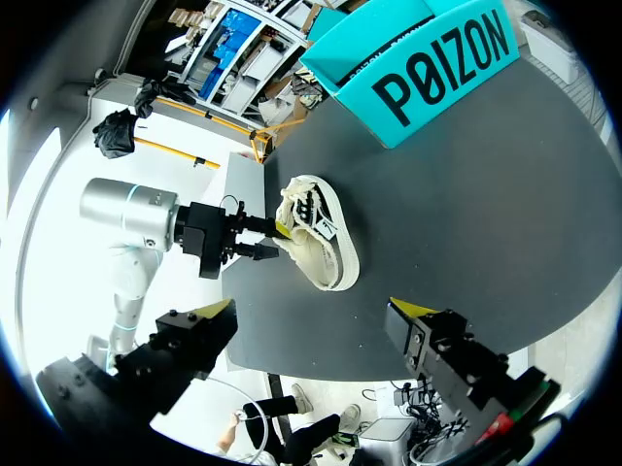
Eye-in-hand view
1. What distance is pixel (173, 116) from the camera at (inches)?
60.9 in
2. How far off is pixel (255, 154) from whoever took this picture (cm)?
212.0 cm
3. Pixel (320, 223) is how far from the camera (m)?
0.356 m
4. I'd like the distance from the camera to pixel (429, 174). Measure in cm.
26.8 cm
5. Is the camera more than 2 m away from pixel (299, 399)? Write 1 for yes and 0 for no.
0
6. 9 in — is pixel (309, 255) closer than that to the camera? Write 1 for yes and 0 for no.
0
